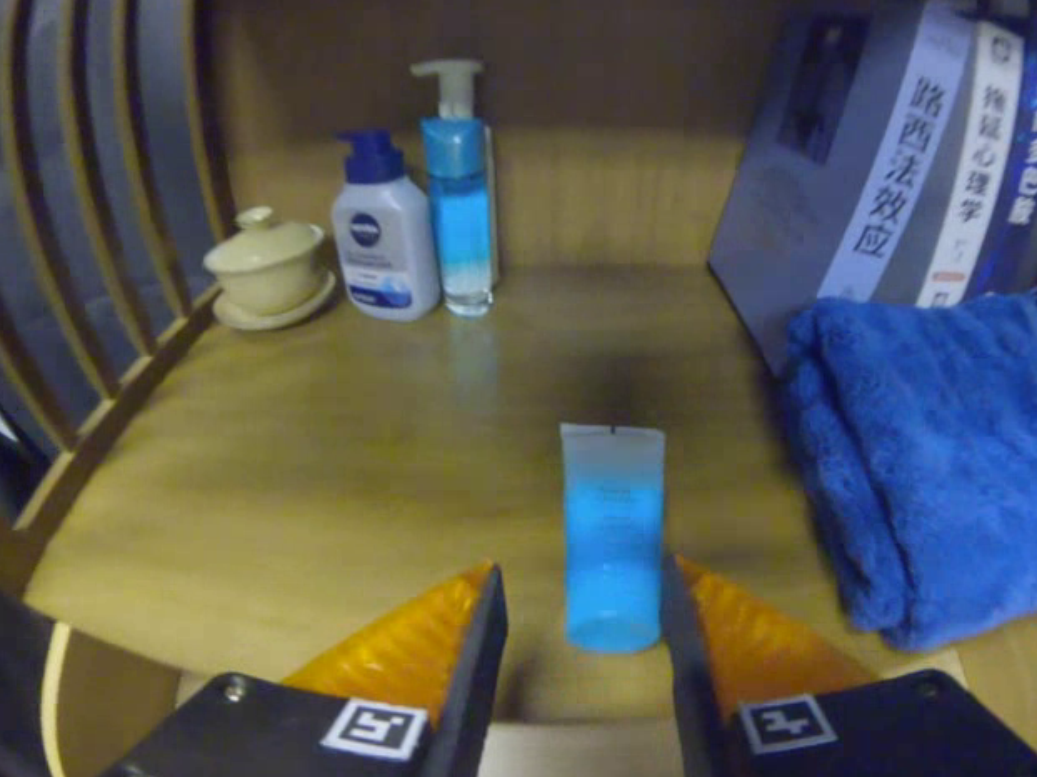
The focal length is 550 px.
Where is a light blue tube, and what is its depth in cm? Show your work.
Location: (612, 527)
Opposite edges: (565, 539), (664, 538)
Size in pixels = sqrt((664 - 565)^2 + (539 - 538)^2) = 99 px
Physical size ≈ 3.5 cm
Depth = focal length * physical size / size in pixels = 550 * 3.5 / 99 = 19.4 cm
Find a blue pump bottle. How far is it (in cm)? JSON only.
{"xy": [460, 194], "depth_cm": 30.0}
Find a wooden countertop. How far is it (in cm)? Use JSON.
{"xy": [310, 459], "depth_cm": 23.6}
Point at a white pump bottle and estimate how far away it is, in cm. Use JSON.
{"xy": [385, 242], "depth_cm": 30.3}
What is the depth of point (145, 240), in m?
0.248
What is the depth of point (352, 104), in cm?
31.7
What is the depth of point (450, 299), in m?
0.349
